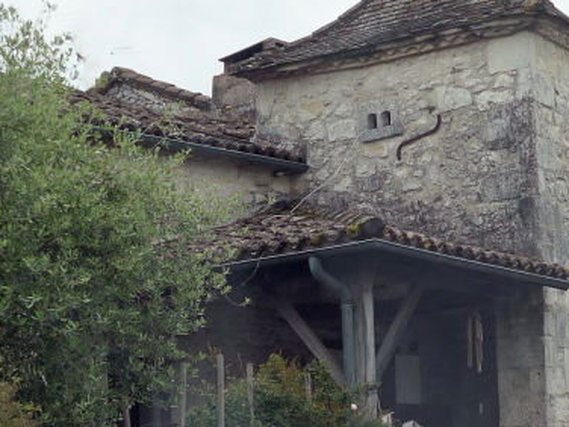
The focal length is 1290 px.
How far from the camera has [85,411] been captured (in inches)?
305

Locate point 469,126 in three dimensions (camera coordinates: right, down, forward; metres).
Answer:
(1.86, -0.88, 13.08)

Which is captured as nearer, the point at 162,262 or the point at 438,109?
the point at 162,262

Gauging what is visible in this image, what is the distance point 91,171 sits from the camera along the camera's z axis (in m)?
8.01

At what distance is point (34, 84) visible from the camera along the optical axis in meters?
8.05

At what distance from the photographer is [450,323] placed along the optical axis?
13.8 meters

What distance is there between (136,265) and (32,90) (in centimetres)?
131

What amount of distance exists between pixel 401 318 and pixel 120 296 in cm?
428

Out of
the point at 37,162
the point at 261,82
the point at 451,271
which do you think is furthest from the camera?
the point at 261,82

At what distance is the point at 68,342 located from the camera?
7.58 meters

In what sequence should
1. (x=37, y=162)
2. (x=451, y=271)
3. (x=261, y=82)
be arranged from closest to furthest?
(x=37, y=162) < (x=451, y=271) < (x=261, y=82)

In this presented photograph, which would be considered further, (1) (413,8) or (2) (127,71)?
(2) (127,71)

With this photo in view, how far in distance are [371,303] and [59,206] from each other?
3.93 metres

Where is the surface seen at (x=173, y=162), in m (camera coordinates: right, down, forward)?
(-0.74, -0.33, 8.52)

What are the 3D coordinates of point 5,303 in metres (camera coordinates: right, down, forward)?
(-1.58, 0.51, 7.25)

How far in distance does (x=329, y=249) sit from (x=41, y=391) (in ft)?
11.1

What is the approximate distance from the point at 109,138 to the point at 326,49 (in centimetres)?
290

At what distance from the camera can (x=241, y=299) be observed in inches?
484

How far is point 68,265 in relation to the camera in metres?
7.58

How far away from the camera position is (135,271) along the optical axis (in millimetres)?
7842

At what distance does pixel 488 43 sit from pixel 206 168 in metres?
3.15

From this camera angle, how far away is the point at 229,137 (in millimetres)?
13991

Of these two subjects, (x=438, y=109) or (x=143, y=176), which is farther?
(x=438, y=109)
